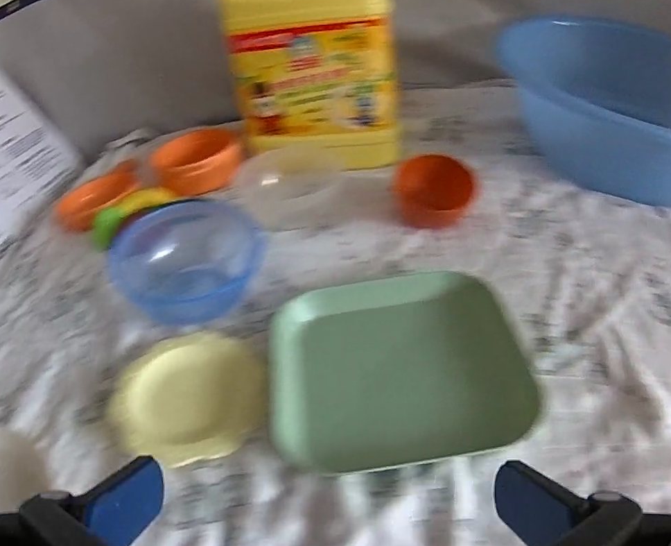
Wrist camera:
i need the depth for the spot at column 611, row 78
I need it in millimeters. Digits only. 490
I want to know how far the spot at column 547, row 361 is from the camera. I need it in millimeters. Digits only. 281
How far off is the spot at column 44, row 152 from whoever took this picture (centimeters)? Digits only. 64.4
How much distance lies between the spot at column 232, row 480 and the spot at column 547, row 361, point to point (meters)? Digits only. 0.190
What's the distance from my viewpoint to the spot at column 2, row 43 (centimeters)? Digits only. 60.4
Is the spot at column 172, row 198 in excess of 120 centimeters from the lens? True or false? false
